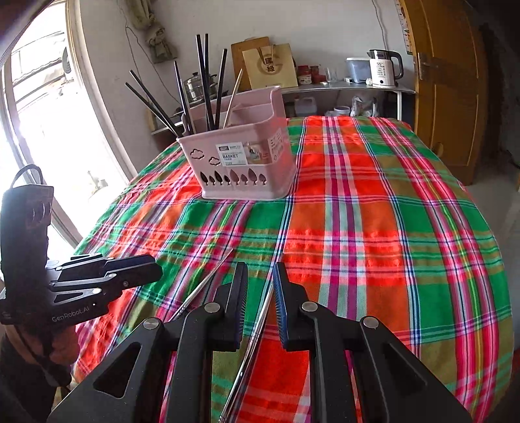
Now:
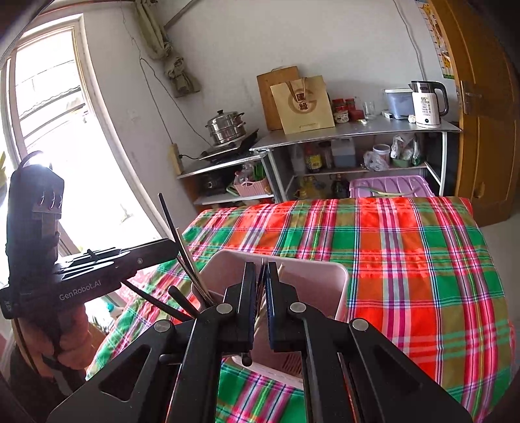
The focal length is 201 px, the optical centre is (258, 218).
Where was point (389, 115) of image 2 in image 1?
[349, 80]
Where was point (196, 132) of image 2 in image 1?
[170, 94]
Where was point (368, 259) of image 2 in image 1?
[311, 137]
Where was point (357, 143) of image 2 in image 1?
[318, 104]
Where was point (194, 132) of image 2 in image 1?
[169, 95]
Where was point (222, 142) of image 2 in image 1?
[194, 100]
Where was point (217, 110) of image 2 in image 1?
[192, 72]
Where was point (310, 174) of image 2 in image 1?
hidden
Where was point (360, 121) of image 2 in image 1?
[321, 83]
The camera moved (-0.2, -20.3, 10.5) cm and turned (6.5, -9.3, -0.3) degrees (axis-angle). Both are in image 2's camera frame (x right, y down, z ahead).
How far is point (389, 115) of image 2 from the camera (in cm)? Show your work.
In image 1: (349, 80)
Lens distortion: too large to triangulate
Estimated depth ≈ 90.5 cm
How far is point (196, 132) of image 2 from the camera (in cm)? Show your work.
In image 1: (170, 94)
Lens distortion: too large to triangulate
Estimated depth ≈ 153.9 cm
